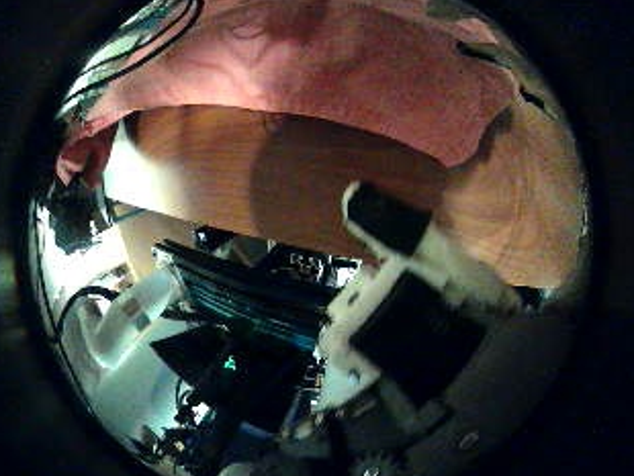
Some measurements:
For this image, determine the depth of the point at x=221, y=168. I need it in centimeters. 9.7cm
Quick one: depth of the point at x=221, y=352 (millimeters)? 219mm
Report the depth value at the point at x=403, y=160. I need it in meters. 0.072m
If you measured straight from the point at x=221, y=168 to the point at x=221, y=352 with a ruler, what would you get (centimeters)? 31.6cm
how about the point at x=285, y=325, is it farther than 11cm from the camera Yes
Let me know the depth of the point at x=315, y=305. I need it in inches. 8.1in
